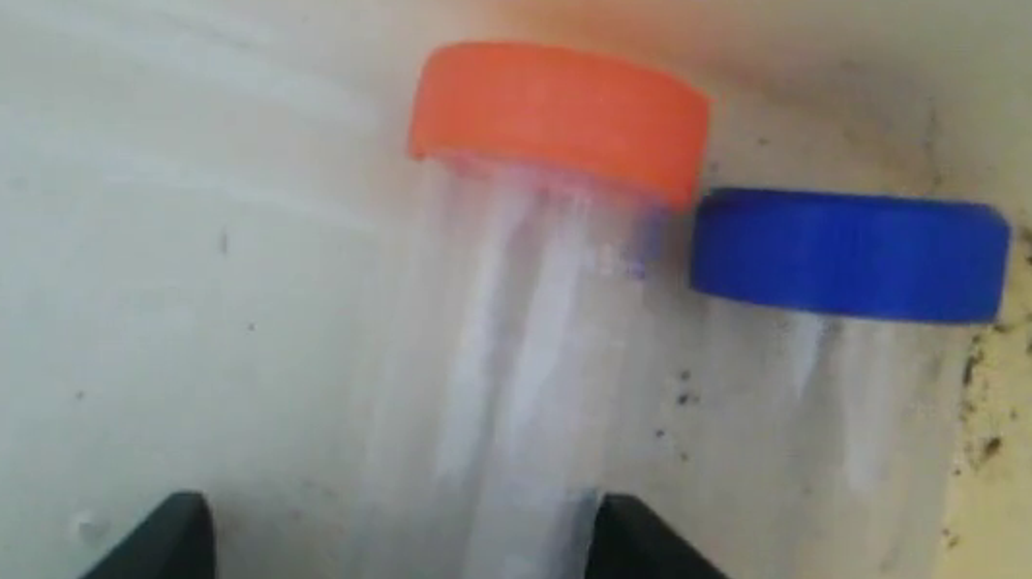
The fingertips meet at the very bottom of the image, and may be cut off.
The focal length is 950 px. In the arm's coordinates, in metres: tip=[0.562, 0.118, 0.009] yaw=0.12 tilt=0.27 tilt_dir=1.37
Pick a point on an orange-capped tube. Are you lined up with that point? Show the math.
Orange-capped tube: at (510, 448)
Going straight down, the gripper lands at: (405, 561)
Offset right in the picture ~ 0.012 m
Offset up in the picture ~ 0.016 m
Picture right, in the arm's axes = (cos(yaw), sin(yaw)) = (cos(0.12), sin(0.12)) = (0.993, 0.120)
Picture up, in the arm's axes = (-sin(yaw), cos(yaw)) = (-0.120, 0.993)
Move = offset right * picture right + offset up * picture up = 0.012 * (0.993, 0.120) + 0.016 * (-0.120, 0.993) = (0.010, 0.017) m
Goal = tip + move = (0.562, 0.118) + (0.010, 0.017) = (0.572, 0.135) m
Distance to move = sqrt(0.010**2 + 0.017**2) = 0.01972 m
Lined up (within 0.02 m)? 0.01972 < 0.02, so yes
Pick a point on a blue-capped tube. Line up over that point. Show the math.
Blue-capped tube: at (849, 411)
Going straight down, the gripper lands at: (405, 561)
Offset right in the picture ~ 0.057 m
Offset up in the picture ~ 0.019 m
Picture right, in the arm's axes = (cos(yaw), sin(yaw)) = (cos(0.12), sin(0.12)) = (0.993, 0.120)
Picture up, in the arm's axes = (-sin(yaw), cos(yaw)) = (-0.120, 0.993)
Move = offset right * picture right + offset up * picture up = 0.057 * (0.993, 0.120) + 0.019 * (-0.120, 0.993) = (0.054, 0.026) m
Goal = tip + move = (0.562, 0.118) + (0.054, 0.026) = (0.616, 0.144) m
Distance to move = sqrt(0.054**2 + 0.026**2) = 0.060 m
Lined up already (within 0.02 m)? 0.060 >= 0.02, so no
